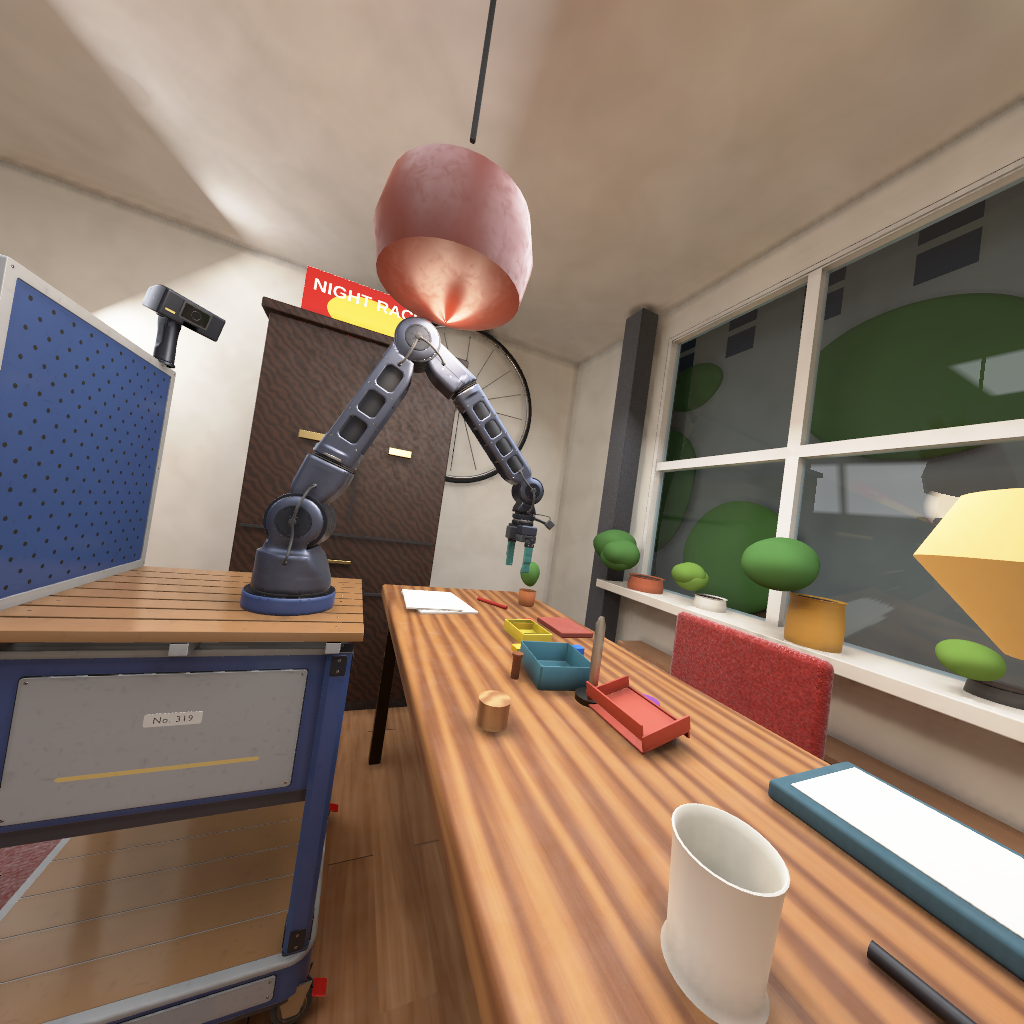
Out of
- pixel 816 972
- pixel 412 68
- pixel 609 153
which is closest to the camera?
pixel 816 972

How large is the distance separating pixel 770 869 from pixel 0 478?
3.865ft

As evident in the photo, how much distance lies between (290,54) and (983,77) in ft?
7.352

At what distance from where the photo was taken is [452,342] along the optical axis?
2.909 meters

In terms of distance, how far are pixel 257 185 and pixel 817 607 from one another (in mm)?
3174

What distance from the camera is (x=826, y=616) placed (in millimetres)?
1236

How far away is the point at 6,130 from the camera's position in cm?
174.3

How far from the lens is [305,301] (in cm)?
177.6

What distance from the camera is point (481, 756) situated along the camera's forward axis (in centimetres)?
55.0

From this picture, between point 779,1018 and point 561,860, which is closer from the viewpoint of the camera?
point 779,1018

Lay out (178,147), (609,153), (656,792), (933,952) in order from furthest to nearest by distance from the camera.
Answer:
(178,147)
(609,153)
(656,792)
(933,952)

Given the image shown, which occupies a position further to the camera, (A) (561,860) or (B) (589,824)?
(B) (589,824)

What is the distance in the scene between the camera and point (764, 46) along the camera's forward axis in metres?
1.088

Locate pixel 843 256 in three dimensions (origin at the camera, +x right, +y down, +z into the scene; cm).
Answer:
(140.4, -108.2, 152.4)

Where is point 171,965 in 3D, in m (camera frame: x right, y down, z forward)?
(-0.671, 0.894, 0.709)

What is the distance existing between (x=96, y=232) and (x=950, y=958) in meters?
3.902

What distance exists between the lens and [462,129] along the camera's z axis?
4.739 feet

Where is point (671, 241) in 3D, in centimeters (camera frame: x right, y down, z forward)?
(81.5, -138.3, 183.9)

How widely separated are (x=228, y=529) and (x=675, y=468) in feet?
9.494

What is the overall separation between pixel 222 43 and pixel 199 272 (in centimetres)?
138.2

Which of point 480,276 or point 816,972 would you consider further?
point 480,276

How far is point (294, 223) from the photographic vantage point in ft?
6.838

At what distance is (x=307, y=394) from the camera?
178.6 centimetres
